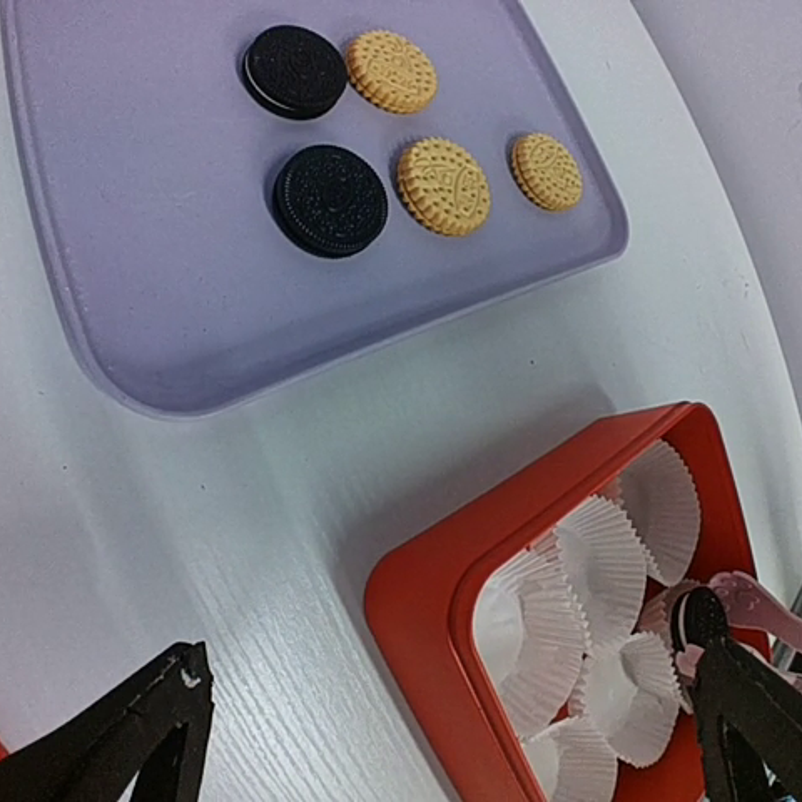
**A stop to keep the dark cookie seen at 329,199 from being shoved away by the gripper should go on which side of the dark cookie seen at 329,199, right or left, in the camera's view?**
left

**Coming at the dark cookie seen at 329,199 from the side opposite the gripper: is that from the left or right in the image?**
left

**To make the centring error on the lilac tray seen at 192,308 worse, should the camera be rotated right or left?**
right

